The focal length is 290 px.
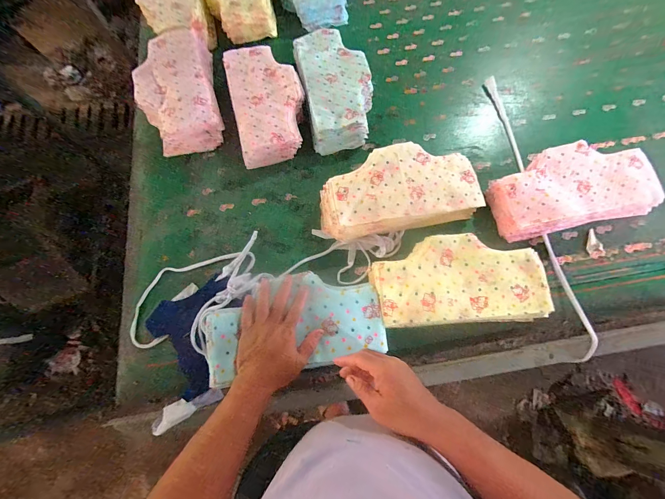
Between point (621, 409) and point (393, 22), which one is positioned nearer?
point (393, 22)

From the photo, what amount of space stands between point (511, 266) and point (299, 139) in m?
0.522

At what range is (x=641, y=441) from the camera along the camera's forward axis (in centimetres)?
115.5

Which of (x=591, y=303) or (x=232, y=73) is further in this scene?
(x=232, y=73)

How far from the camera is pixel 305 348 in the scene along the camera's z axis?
1.674 feet

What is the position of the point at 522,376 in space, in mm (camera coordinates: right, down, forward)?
(893, 594, 1356)

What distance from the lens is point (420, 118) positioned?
0.753 m

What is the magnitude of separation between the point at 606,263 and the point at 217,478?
2.693 feet

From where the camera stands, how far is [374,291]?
540mm

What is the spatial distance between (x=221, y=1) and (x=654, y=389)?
8.138ft

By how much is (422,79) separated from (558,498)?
876mm

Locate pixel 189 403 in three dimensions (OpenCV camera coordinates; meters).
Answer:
(-0.263, 0.282, 0.531)

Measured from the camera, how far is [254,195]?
0.690 m

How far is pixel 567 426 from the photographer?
1319mm

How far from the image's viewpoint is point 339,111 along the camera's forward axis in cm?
68.1

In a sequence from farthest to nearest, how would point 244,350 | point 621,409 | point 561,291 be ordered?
point 621,409 > point 561,291 > point 244,350

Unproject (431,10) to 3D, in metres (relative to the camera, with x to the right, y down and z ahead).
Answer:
(0.301, -0.724, 0.878)

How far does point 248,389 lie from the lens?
46.6 centimetres

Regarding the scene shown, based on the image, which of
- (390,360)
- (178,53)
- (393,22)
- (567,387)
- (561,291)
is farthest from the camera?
(567,387)

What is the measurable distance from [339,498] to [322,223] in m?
0.464

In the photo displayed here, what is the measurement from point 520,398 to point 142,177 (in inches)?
68.60

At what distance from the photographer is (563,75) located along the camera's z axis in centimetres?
78.4
